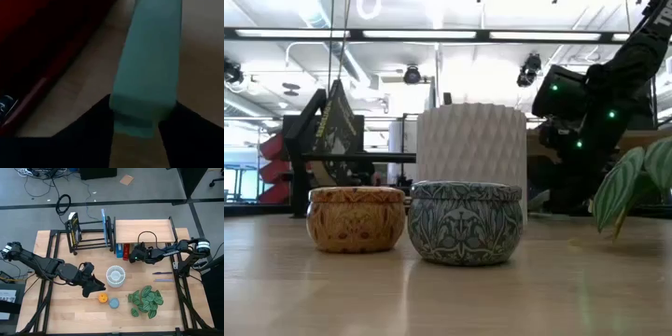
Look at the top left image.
Say which of the pale green bar seen at (x=150, y=66) and the red stapler seen at (x=4, y=43) is closer to the gripper's fingertips.
Relative to the fingertips, the closer of the pale green bar seen at (x=150, y=66) and the red stapler seen at (x=4, y=43) is the pale green bar.
